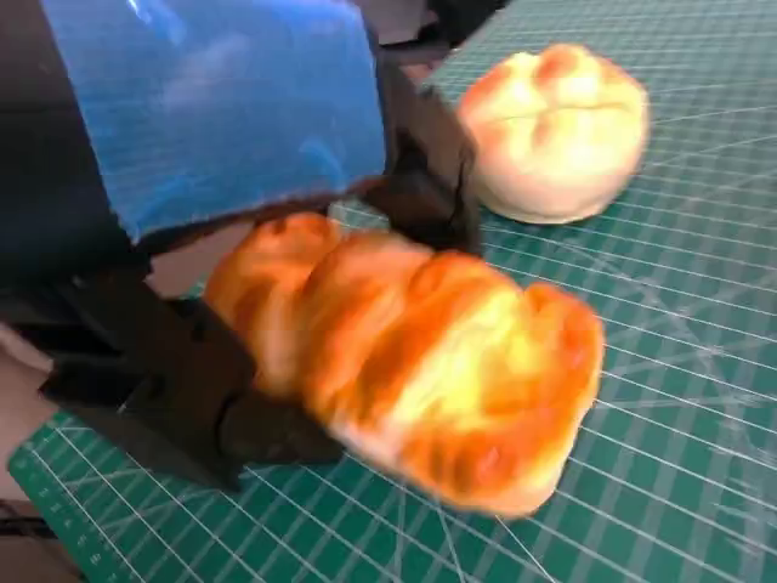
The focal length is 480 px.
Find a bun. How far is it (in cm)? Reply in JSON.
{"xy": [559, 128], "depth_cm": 16.5}
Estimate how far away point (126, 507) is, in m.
0.149
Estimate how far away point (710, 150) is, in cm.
19.5
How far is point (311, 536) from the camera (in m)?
0.128
